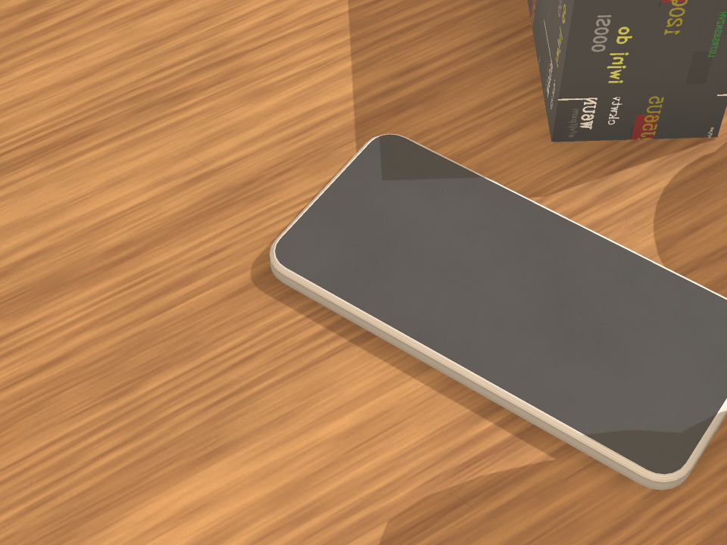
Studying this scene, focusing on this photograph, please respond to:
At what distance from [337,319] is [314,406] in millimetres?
36

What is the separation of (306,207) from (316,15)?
0.354 ft

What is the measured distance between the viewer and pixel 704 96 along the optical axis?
51.8 centimetres

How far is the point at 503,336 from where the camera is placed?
0.470 meters

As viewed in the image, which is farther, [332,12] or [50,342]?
[332,12]

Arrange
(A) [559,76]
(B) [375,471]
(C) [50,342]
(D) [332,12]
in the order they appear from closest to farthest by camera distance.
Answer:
(B) [375,471], (C) [50,342], (A) [559,76], (D) [332,12]

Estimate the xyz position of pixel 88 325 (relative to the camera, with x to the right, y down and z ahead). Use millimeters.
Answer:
(-93, 18, 482)

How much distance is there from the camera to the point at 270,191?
519 mm

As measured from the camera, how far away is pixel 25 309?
19.14 inches

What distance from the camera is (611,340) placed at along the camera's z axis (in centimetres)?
46.9

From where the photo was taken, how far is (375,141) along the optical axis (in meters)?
0.523

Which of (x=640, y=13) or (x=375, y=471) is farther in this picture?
(x=640, y=13)

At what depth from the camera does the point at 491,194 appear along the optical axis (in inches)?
19.99

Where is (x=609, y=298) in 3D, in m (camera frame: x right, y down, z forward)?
(0.083, 0.009, 0.480)

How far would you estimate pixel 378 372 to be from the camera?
0.471 meters

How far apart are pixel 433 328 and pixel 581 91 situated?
0.355 ft

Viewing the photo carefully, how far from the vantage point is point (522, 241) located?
0.495 meters

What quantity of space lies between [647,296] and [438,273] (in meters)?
0.071

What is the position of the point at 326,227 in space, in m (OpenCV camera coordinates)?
(-0.013, -0.016, 0.498)

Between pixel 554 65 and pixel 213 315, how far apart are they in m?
0.155

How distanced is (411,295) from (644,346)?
0.079m

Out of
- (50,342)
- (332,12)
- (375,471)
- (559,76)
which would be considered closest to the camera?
(375,471)

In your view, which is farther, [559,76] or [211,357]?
[559,76]
